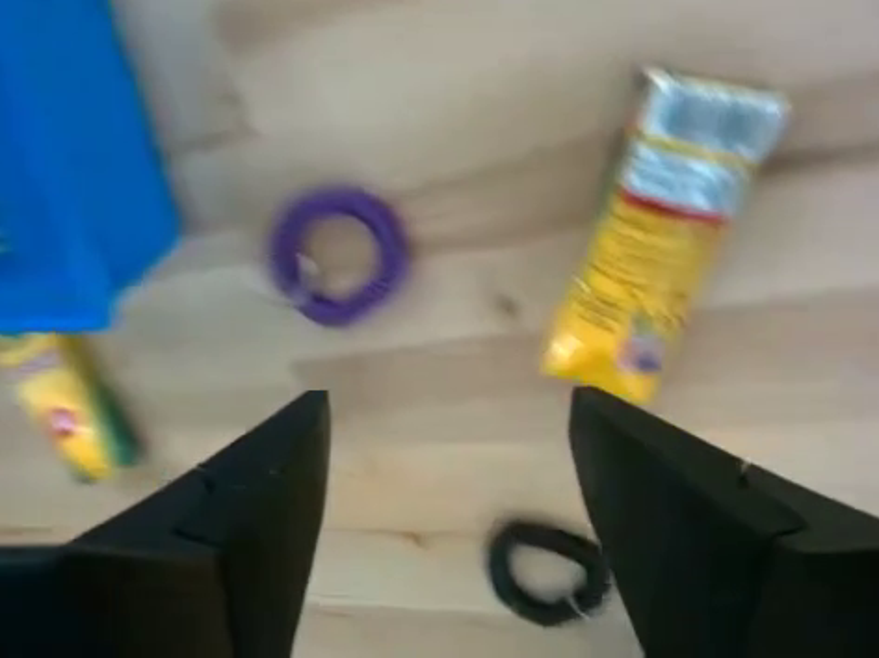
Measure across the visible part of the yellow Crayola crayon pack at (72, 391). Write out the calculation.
True size ≈ 3.7 cm
Opposite edges: (31, 419), (96, 376)
Apparent size = √((96 − 31)² + (419 − 376)²) = 78 px
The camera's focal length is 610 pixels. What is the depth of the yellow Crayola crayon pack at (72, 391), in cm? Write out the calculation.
Distance from the camera = focal length × true size / apparent size = 610 × 3.7 / 78 = 28.9 cm
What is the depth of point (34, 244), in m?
0.261
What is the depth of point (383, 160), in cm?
20.7
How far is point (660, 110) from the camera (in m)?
0.163
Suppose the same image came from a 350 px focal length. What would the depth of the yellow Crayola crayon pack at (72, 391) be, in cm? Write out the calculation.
Distance from the camera = focal length × true size / apparent size = 350 × 3.7 / 78 = 16.6 cm
